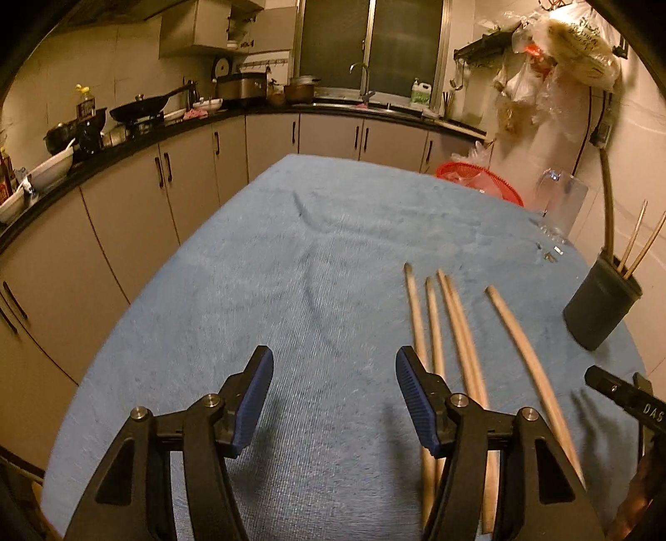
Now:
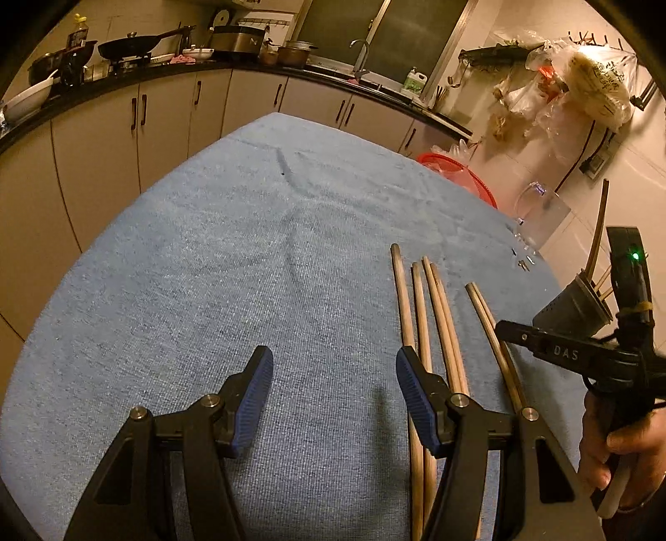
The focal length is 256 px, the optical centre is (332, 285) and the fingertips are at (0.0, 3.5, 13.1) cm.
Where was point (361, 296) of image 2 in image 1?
[374, 315]
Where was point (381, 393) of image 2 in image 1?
[392, 400]
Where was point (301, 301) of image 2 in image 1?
[319, 326]
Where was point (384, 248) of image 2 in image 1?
[397, 268]
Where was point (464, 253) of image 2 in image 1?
[482, 258]
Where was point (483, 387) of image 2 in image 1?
[503, 388]
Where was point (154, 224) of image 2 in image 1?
[190, 275]
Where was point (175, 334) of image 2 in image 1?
[212, 362]
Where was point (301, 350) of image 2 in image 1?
[318, 367]
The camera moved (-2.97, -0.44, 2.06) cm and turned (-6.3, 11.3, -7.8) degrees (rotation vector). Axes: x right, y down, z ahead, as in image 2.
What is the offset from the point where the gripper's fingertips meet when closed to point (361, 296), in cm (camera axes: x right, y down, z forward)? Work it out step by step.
Match in image 1: (374, 315)
Lens distortion: small
Without the rotation = (374, 315) rotated by (6.3, -11.3, 7.8) degrees = (321, 288)
Parallax in x = 321 - 361 = -40 px
Pixels from centre = 321 - 332 = -11 px
Depth = (focal length · move right - pixels from centre · move ahead) / parallax = (256 · (-2.97) - (-11) · 2.06) / (-40) = (-760.32 - (-22.66)) / (-40) = -737.66 / (-40) = 18.4 cm
Right of the camera = (x - centre x) · depth / focal length = (361 - 332) · 18.4 / 256 = 2.1 cm
Down from the camera = (y - centre y) · depth / focal length = (296 - 285) · 18.4 / 256 = 0.8 cm
From the fingertips = (right, down, depth) - fingertips = (2.1, 0.8, 18.4) - (0.0, 3.5, 13.1) = (2.1, -2.7, 5.3) cm
Between the fingers? no
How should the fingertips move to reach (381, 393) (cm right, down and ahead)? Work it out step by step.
Match in image 1: (392, 400)
Lens distortion: small
Without the rotation = (392, 400) rotated by (6.3, -11.3, 7.8) degrees = (326, 369)
Parallax in x = 326 - 381 = -55 px
Pixels from centre = 326 - 332 = -6 px
Depth = (focal length · move right - pixels from centre · move ahead) / parallax = (256 · (-2.97) - (-6) · 2.06) / (-55) = (-760.32 - (-12.36)) / (-55) = -747.96 / (-55) = 13.6 cm
Right of the camera ≈ 2.8 cm
Down from the camera ≈ 6.2 cm
From the fingertips = (right, down, depth) - fingertips = (2.8, 6.2, 13.6) - (0.0, 3.5, 13.1) = (2.8, 2.7, 0.5) cm
Between the fingers? no
